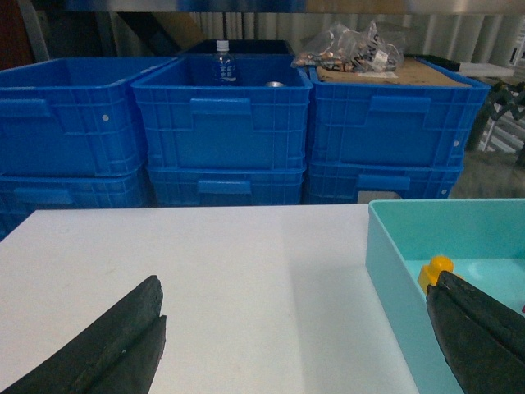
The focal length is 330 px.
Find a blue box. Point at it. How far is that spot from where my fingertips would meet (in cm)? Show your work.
Where the fingertips would meet: at (299, 279), depth ≈ 10.0 cm
Blue box: at (247, 126), depth ≈ 59.8 cm
Ahead = object depth - fingertip depth = 59.8 - 10.0 = 49.8 cm
Right of the fingertips ≈ -5.0 cm
Down from the fingertips ≈ -16.2 cm
Total distance = √(ahead² + right² + down²) = √(49.8² + (-5.0)² + (-16.2)²) = 52.6 cm
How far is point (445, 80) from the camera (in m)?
0.704
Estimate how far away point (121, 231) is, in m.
0.553
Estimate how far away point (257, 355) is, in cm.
35.6
